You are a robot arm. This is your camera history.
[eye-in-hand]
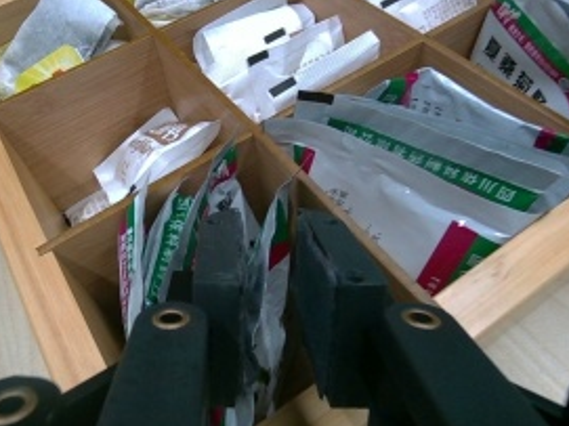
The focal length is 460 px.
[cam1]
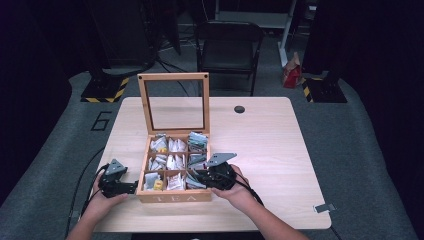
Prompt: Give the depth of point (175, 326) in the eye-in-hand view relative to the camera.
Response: 2.5 inches

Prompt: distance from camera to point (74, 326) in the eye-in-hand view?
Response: 4.1 inches

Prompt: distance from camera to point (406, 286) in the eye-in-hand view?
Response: 4.2 inches

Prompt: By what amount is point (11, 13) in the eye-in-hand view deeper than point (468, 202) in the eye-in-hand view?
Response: 2.8 inches

